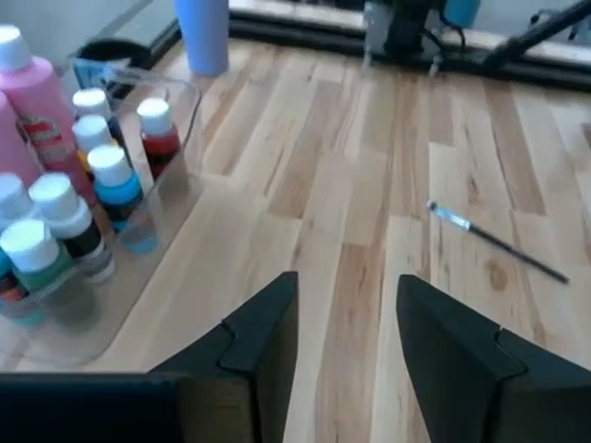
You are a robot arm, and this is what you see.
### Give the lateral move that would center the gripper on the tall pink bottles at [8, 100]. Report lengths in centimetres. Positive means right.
-23.5

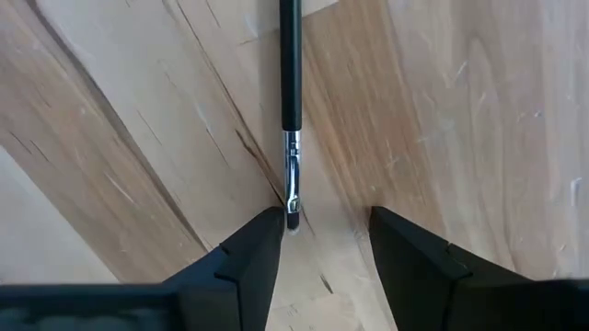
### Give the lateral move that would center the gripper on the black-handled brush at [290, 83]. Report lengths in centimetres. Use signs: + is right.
-1.3

